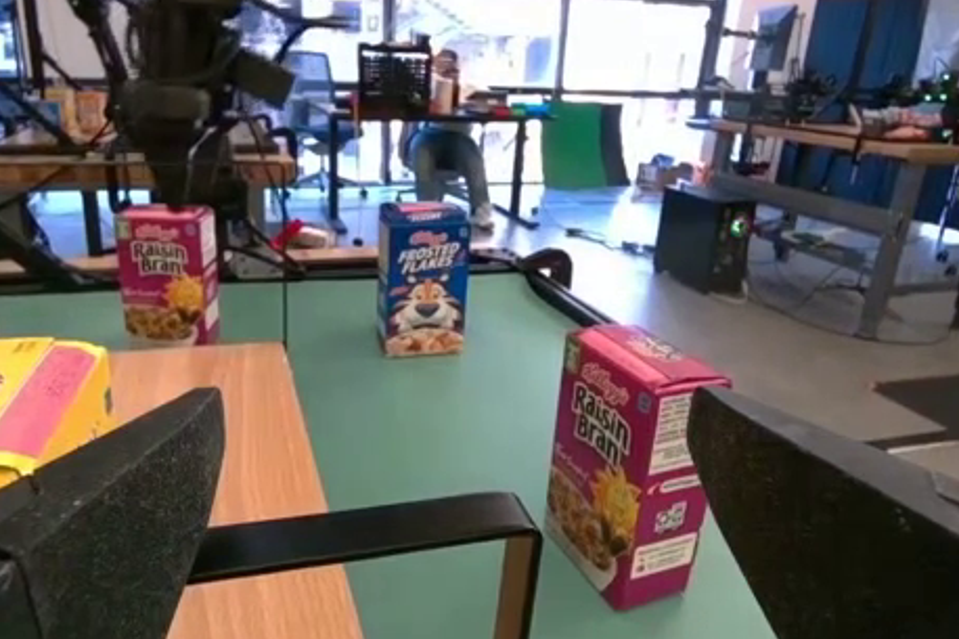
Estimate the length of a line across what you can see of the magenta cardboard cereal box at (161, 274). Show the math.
True span ≈ 8.3 cm
Edge pixels: (119, 276), (215, 273)
Apparent span = √((215 − 119)² + (276 − 273)²) = 96 px
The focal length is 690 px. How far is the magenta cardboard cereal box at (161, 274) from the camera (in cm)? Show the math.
Depth = focal length × true span / apparent span = 690 × 8.3 / 96 = 59.7 cm
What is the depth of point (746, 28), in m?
4.684
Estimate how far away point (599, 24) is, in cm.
454.5
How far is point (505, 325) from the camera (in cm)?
69.6
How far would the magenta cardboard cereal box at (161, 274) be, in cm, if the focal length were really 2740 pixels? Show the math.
Depth = focal length × true span / apparent span = 2740 × 8.3 / 96 = 236.9 cm
